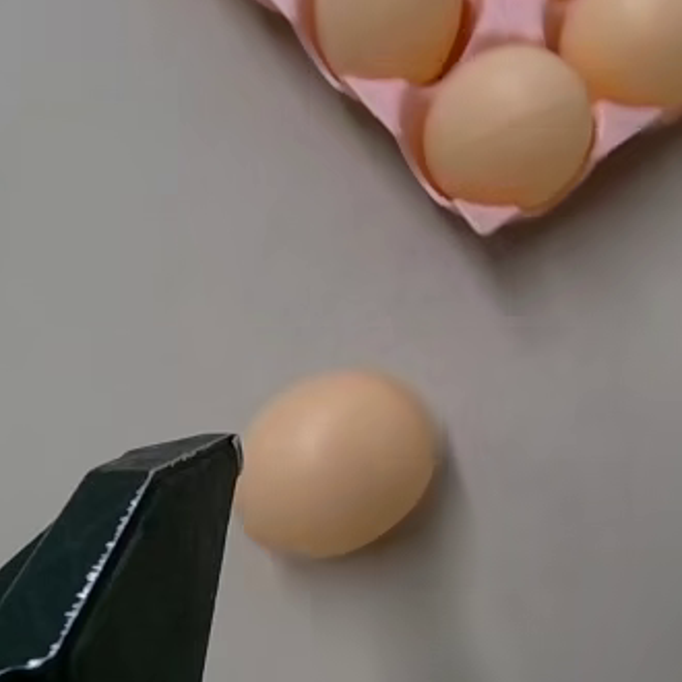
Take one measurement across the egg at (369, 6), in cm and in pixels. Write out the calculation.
Actual span ≈ 3.6 cm
Edge pixels: (315, 6), (461, 6)
Span in the image = 461 − 315 = 146 px
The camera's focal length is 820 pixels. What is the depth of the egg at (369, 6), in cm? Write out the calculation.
Depth = focal length × actual span / span in the image = 820 × 3.6 / 146 = 20.2 cm
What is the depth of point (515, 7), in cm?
20.6
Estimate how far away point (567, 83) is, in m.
0.19
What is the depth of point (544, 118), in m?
0.19
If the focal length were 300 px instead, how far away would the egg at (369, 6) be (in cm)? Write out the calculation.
Depth = focal length × actual span / span in the image = 300 × 3.6 / 146 = 7.4 cm
